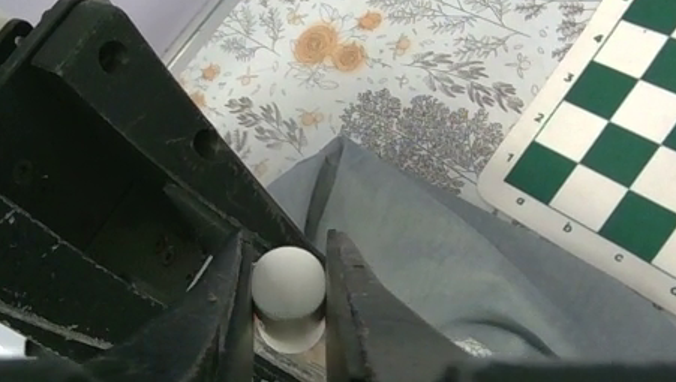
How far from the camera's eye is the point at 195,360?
7.6 centimetres

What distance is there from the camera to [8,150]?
0.143 meters

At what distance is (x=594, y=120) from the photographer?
472 mm

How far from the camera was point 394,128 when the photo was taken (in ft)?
1.766

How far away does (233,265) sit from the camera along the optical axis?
116mm

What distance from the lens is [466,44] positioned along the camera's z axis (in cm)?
53.6

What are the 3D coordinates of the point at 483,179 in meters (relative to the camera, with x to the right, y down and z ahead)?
(0.107, -0.009, 0.492)

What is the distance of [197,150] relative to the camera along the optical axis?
166mm

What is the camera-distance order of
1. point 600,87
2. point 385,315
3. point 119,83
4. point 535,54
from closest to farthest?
1. point 385,315
2. point 119,83
3. point 600,87
4. point 535,54

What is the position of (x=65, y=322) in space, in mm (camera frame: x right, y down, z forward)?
(-61, 29, 142)

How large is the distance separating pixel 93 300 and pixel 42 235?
19mm

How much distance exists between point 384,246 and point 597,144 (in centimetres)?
16.7

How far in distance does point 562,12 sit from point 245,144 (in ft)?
0.956

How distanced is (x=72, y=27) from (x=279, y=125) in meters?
0.448

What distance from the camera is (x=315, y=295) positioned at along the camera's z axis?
0.421ft

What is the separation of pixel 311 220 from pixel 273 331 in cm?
33.5

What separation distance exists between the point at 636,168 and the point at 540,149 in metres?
0.064

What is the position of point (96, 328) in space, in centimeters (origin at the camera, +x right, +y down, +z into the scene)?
(-5.5, 3.2, 14.6)

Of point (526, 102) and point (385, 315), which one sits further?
point (526, 102)

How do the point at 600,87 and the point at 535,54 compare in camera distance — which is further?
the point at 535,54

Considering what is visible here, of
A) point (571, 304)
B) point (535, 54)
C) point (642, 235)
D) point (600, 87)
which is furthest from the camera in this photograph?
point (535, 54)

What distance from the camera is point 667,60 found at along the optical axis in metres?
0.465

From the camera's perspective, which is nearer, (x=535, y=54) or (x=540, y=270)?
(x=540, y=270)
